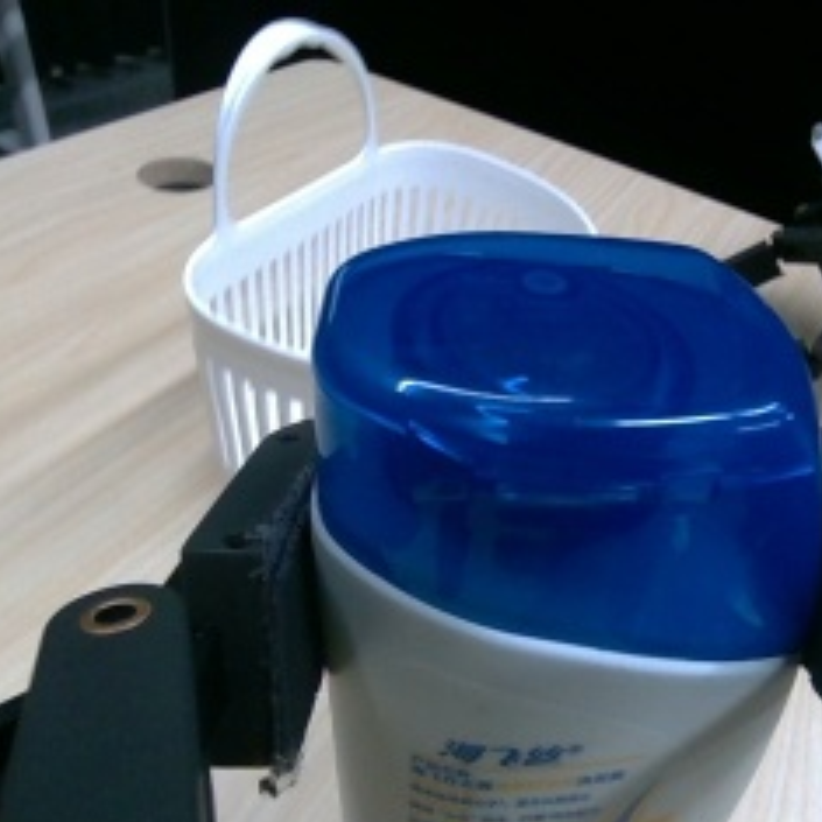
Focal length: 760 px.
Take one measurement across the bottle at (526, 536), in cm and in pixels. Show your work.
Real size ≈ 5.2 cm
Opposite edges: (313, 536), (820, 536)
Size in pixels = 820 - 313 = 507 px
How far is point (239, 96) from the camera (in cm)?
21.9
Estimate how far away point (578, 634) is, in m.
0.070
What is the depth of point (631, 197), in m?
0.550
